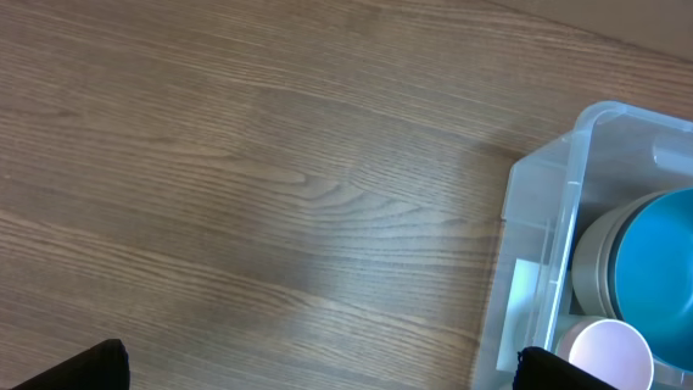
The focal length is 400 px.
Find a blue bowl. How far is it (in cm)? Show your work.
Position in the image: (660, 276)
Endpoints: (661, 196), (661, 358)
Size in the image = 358 - 196 = 162 px
True size ≈ 16.0 cm
Distance = focal length * true size / size in the image = 400 * 16.0 / 162 = 39.5 cm
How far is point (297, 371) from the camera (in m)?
0.423
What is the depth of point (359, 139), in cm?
44.1
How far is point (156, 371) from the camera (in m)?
0.413
